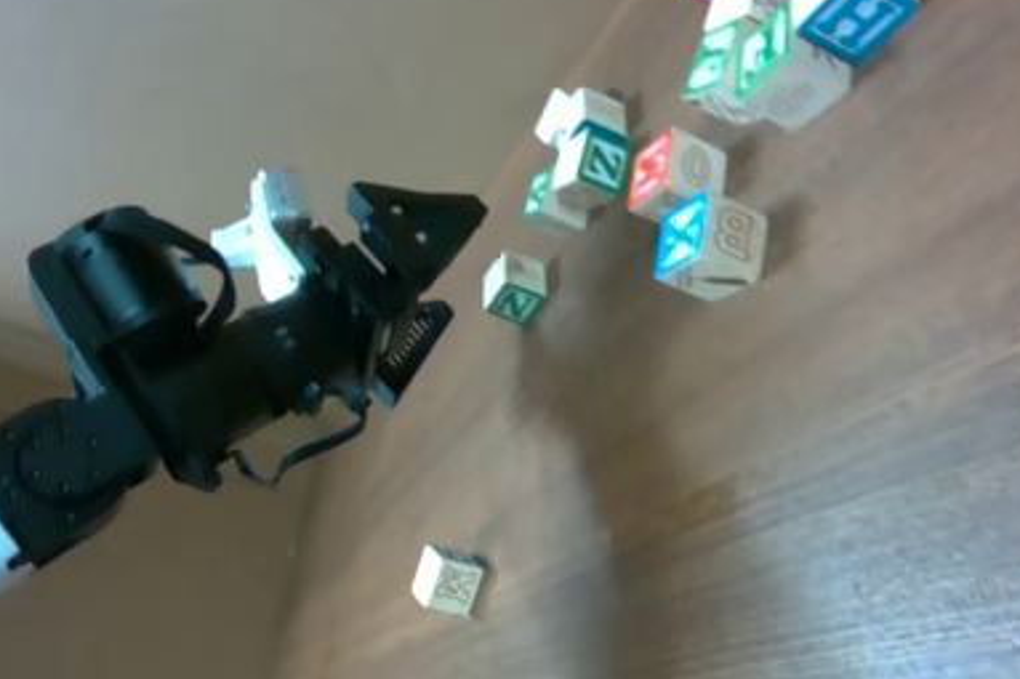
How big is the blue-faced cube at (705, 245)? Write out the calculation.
True span ≈ 4.1 cm
Endpoints: (659, 239), (761, 253)
Apparent span = sqrt((761 - 659)^2 + (253 - 239)^2) = 103 px
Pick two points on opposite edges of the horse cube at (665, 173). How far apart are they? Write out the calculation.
True span ≈ 4.1 cm
Endpoints: (632, 188), (720, 150)
Apparent span = sqrt((720 - 632)^2 + (188 - 150)^2) = 96 px
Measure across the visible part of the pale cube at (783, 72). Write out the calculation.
True span ≈ 4.0 cm
Endpoints: (748, 37), (821, 110)
Apparent span = sqrt((821 - 748)^2 + (110 - 37)^2) = 103 px
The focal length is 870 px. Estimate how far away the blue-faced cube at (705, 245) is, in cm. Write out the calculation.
Distance from the camera = focal length * true span / apparent span = 870 * 4.1 / 103 = 34.6 cm
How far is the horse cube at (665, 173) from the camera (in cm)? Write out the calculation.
Distance from the camera = focal length * true span / apparent span = 870 * 4.1 / 96 = 37.2 cm
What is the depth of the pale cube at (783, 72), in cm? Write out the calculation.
Distance from the camera = focal length * true span / apparent span = 870 * 4.0 / 103 = 33.8 cm
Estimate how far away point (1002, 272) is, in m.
0.235
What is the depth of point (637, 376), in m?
0.403
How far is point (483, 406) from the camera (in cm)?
58.4
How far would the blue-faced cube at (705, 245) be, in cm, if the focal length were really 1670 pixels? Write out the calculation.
Distance from the camera = focal length * true span / apparent span = 1670 * 4.1 / 103 = 66.5 cm
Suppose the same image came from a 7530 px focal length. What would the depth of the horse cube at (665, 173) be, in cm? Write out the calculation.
Distance from the camera = focal length * true span / apparent span = 7530 * 4.1 / 96 = 321.6 cm
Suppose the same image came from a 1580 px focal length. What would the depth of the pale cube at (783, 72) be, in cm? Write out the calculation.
Distance from the camera = focal length * true span / apparent span = 1580 * 4.0 / 103 = 61.4 cm
